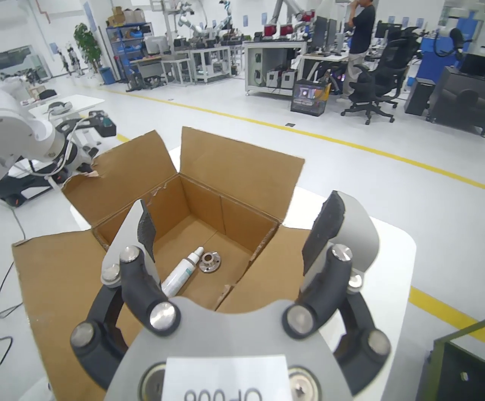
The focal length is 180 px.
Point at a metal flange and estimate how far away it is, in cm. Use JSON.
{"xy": [209, 261], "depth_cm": 43.3}
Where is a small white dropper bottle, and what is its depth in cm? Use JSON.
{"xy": [178, 273], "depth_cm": 40.4}
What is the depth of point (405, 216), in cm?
121.2
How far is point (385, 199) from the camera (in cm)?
133.7
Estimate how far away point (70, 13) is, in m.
4.26
